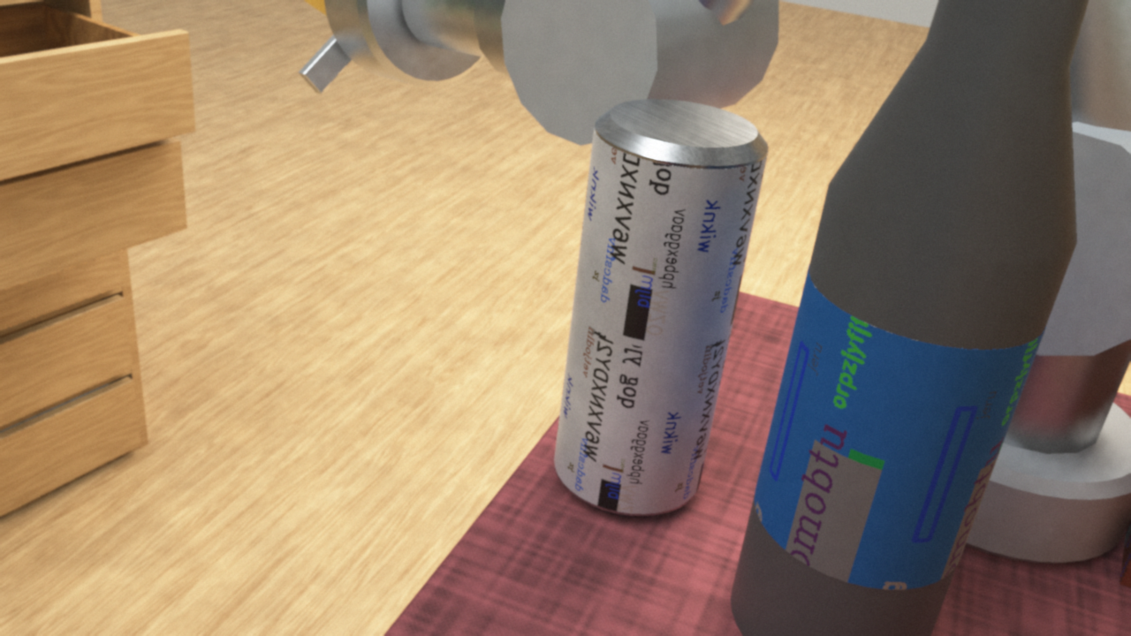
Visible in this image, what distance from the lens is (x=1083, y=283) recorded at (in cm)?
31.2

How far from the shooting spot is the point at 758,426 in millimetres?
414

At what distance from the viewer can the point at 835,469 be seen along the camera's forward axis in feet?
0.88

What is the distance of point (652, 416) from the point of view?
33.1 centimetres

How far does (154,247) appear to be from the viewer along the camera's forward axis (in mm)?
1828

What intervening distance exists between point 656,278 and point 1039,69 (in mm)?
120

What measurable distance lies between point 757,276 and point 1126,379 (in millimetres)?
657

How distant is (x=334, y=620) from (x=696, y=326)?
898mm

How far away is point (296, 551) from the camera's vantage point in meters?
1.19

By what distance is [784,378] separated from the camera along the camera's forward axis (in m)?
0.28

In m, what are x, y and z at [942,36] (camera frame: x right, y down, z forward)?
(0.085, -0.063, 0.232)

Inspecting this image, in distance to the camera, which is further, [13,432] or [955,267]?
[13,432]

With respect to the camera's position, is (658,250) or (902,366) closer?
(902,366)

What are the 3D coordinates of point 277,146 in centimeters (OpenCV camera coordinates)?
(-65.2, -38.8, 233.2)

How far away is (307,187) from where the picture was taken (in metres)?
2.14

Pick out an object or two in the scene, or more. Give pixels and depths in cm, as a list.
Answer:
- can (655,300): 31.1 cm

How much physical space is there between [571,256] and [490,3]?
1.57 meters

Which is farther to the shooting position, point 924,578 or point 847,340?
point 924,578
